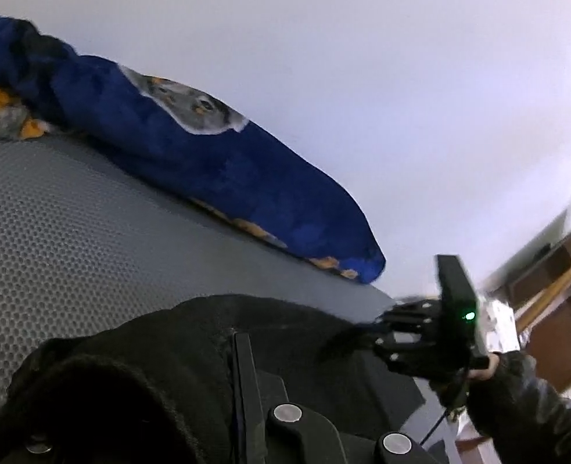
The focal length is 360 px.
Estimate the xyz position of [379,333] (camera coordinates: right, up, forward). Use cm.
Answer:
(10.7, -11.0, 37.8)

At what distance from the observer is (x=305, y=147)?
1.789ft

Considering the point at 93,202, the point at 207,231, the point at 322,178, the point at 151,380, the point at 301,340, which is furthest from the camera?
the point at 322,178

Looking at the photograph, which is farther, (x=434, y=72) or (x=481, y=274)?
(x=481, y=274)

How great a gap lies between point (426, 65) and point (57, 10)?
0.535 m

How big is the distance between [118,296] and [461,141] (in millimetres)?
726

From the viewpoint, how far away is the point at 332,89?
48.8 cm

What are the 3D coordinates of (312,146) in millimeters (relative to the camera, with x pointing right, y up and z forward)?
(45, 134, 549)

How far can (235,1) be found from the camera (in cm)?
34.7

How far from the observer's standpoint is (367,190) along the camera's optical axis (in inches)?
26.80

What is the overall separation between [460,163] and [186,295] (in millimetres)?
703

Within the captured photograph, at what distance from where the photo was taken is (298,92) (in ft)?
1.540

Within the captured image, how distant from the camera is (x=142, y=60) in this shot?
34.9 cm

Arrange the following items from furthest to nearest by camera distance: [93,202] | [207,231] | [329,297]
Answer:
[329,297], [207,231], [93,202]

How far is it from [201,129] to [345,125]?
11.38 inches

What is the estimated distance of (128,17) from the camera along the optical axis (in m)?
0.307

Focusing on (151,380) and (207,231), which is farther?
(207,231)

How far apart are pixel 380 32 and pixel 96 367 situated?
0.530 metres

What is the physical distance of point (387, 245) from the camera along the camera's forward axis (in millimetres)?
870

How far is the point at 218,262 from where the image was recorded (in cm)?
37.7

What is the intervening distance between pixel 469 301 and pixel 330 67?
0.346m

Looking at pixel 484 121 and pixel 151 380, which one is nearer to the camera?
pixel 151 380

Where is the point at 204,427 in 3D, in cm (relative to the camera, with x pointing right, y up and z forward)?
(-1.6, -4.4, 7.0)
